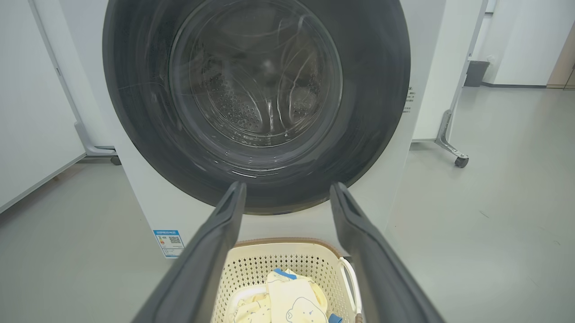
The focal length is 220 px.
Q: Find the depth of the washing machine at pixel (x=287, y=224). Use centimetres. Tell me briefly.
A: About 53.1 centimeters.
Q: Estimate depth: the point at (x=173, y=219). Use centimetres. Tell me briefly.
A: That's 52.2 centimeters.
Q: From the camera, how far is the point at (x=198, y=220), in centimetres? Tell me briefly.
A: Approximately 52.1 centimeters.
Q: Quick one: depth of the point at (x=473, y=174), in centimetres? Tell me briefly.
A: It's about 98.2 centimeters away.
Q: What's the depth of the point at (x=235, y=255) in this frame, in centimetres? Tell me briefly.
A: The camera is 50.4 centimeters from the point at (x=235, y=255).
